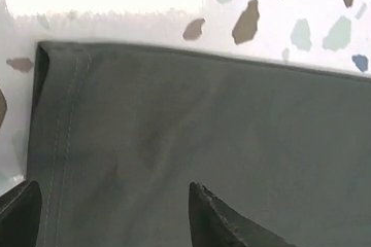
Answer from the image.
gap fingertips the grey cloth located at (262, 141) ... 4.8 inches
